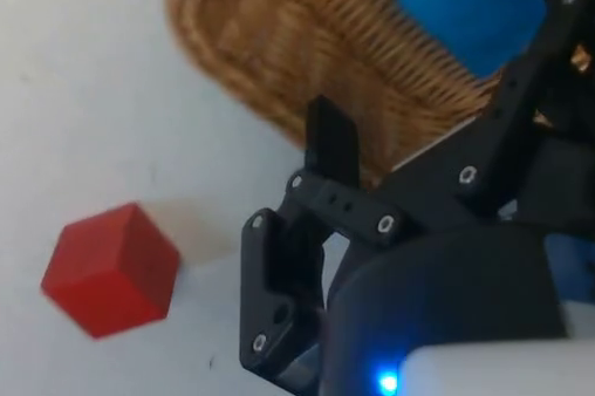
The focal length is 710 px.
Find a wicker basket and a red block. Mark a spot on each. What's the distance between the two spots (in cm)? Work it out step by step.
Wicker basket: pixel (280, 2), depth ≈ 30.5 cm
Red block: pixel (111, 272), depth ≈ 36.9 cm
Difference in the image plane ≈ 15.7 cm
Depth difference = 36.9 − 30.5 = 6.4 cm
Straight-line distance = √(difference in the image plane² + depth difference²) = √(15.7² + 6.4²) = 17.0 cm
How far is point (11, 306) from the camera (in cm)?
46.2
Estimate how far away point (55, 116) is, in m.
0.369
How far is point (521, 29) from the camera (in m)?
0.257
